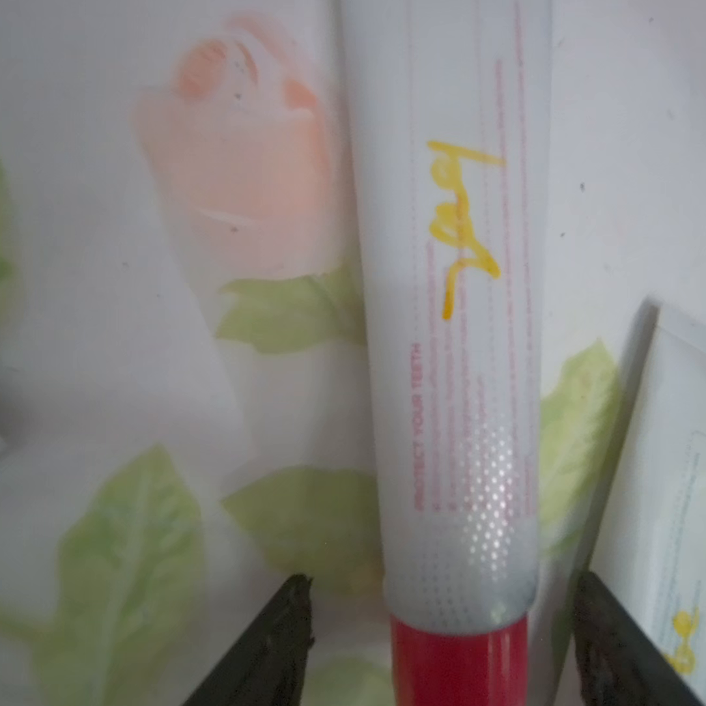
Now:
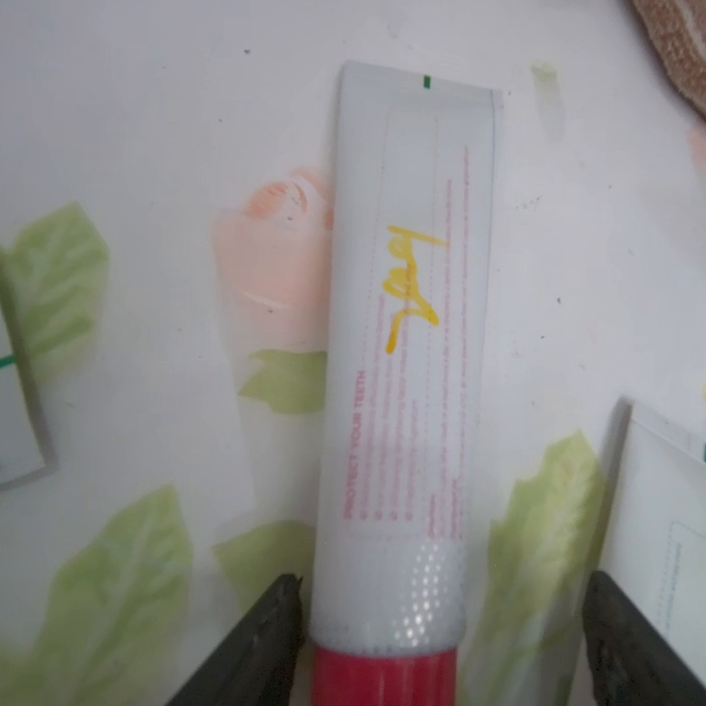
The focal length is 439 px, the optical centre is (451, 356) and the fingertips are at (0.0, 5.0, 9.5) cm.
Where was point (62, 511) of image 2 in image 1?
[43, 486]
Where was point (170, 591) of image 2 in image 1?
[184, 546]
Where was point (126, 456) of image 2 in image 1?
[98, 420]
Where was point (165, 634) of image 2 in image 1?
[188, 584]
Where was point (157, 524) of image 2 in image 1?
[155, 485]
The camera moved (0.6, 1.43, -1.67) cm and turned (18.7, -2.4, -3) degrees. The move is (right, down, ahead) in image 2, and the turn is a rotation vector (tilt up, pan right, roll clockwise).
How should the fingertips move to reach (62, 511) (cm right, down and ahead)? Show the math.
Same point in image 1: (43, 486)
Lens distortion: small
Without the rotation = (43, 486) rotated by (-18.7, 2.4, 3) degrees = (5, 630)
Shift in y = 630 − 511 = 119 px
Pixels from centre = 630 − 356 = 274 px
Depth = (focal length × move down − pixels from centre × move ahead) / shift = (439 × 1.43 − 274 × (-1.67)) / 119 = (627.77 − (-457.58)) / 119 = 1085.35 / 119 = 9.1 cm
Right of the camera ≈ -8.1 cm
Down from the camera ≈ 3.1 cm
Offset = (right, down, depth) − fingertips = (-8.1, 3.1, 9.1) − (0.0, 5.0, 9.5) = (-8.1, -1.9, -0.4) cm
Is that point where the fingertips would close? no
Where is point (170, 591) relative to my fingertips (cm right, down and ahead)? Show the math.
Same point in image 1: (184, 546)
Lens distortion: small
Without the rotation = (184, 546) rotated by (-18.7, 2.4, 3) degrees = (137, 724)
Shift in y = 724 − 591 = 133 px
Pixels from centre = 724 − 356 = 368 px
Depth = (focal length × move down − pixels from centre × move ahead) / shift = (439 × 1.43 − 368 × (-1.67)) / 133 = (627.77 − (-614.56)) / 133 = 1242.33 / 133 = 9.3 cm
Right of the camera ≈ -6.0 cm
Down from the camera ≈ 4.7 cm
Offset = (right, down, depth) − fingertips = (-6.0, 4.7, 9.3) − (0.0, 5.0, 9.5) = (-6.0, -0.3, -0.2) cm
Is that point where the fingertips would close? no
